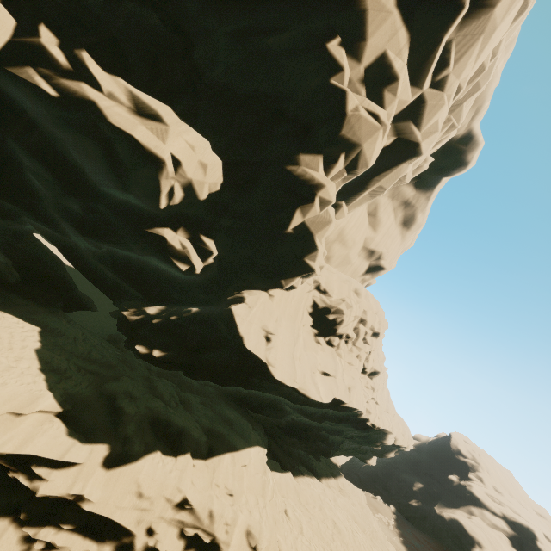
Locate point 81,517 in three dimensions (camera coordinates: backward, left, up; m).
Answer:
(-9.41, 6.63, -8.27)

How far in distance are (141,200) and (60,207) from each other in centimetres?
436

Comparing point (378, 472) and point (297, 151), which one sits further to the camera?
point (378, 472)

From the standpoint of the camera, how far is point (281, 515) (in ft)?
47.9

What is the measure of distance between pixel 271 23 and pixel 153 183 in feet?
27.9

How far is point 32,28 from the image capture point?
30.4ft

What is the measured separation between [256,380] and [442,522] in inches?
2221

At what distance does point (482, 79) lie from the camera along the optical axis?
1800 centimetres

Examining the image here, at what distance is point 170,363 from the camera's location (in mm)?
11828

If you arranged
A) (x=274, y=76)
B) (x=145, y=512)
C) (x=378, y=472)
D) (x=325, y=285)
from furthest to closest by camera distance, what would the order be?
1. (x=378, y=472)
2. (x=325, y=285)
3. (x=274, y=76)
4. (x=145, y=512)

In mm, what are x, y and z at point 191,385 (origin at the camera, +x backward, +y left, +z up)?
(-19750, 6018, -7869)

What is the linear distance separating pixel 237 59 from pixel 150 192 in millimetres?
7275

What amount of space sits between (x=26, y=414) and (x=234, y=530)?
29.3ft

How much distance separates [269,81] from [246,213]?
605cm

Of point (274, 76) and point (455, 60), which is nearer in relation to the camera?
point (274, 76)

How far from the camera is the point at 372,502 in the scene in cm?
5019

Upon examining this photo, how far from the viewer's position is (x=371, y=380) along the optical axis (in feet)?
62.7

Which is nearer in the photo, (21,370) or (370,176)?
(21,370)

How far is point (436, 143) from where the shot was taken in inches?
861

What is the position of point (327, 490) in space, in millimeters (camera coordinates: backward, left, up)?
(-24828, -4694, -19358)

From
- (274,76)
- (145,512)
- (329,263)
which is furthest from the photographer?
(329,263)

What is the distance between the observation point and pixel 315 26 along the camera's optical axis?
1167 cm

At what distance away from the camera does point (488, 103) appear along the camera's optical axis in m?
22.5
